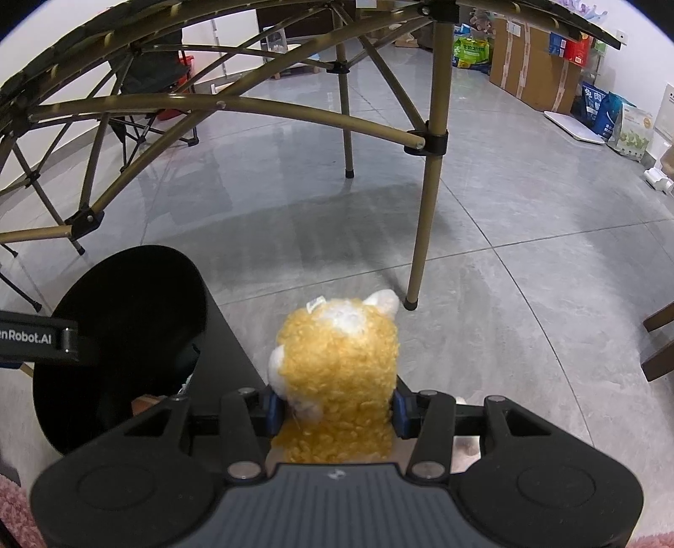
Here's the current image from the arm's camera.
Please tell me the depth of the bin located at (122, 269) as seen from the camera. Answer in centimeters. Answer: Approximately 27.8 cm
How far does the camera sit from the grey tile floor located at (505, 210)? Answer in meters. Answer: Approximately 0.684 m
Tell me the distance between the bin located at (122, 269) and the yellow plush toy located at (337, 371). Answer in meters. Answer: Approximately 0.299 m
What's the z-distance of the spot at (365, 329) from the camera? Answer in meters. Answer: Approximately 0.107 m
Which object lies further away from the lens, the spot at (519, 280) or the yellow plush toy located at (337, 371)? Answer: The spot at (519, 280)
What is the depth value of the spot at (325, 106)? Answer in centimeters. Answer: Approximately 110.4 cm
